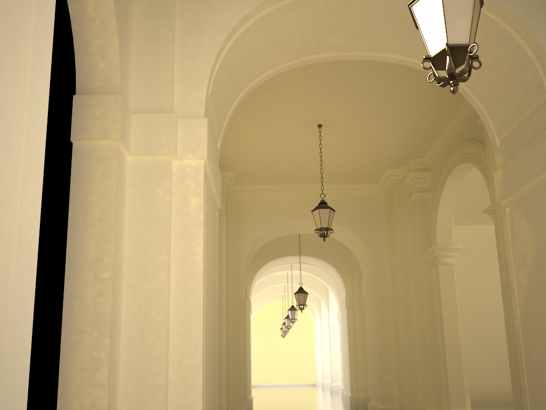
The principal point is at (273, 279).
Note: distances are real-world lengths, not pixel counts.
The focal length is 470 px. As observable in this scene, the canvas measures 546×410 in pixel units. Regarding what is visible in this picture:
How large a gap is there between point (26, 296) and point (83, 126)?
11.3 ft

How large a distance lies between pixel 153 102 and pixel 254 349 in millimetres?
35287

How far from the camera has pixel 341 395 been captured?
22.0 m

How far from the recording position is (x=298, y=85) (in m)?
8.50

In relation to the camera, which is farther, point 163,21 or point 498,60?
point 498,60

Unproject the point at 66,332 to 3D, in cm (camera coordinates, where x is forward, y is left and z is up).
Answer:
(381, 169, -43)

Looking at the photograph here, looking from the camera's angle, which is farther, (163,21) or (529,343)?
(529,343)

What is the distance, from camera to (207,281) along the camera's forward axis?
15.3 feet

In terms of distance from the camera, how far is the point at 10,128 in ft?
3.46

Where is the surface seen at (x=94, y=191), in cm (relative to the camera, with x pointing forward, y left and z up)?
(402, 154, 76)

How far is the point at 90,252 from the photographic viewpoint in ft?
12.9

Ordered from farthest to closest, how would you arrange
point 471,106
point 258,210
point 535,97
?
1. point 258,210
2. point 471,106
3. point 535,97

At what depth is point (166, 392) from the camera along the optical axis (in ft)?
13.3

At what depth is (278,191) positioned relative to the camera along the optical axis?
13.3 m

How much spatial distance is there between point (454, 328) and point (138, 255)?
333 inches

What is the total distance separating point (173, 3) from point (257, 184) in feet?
27.7

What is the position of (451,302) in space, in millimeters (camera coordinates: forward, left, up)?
(10768, -4113, -526)

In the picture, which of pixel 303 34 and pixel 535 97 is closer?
pixel 535 97

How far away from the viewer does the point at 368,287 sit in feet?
44.4

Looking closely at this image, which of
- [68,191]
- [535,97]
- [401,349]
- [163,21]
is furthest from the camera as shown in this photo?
[401,349]

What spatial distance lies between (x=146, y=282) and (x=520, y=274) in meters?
4.29

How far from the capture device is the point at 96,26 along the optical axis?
412 centimetres

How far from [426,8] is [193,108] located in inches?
94.4
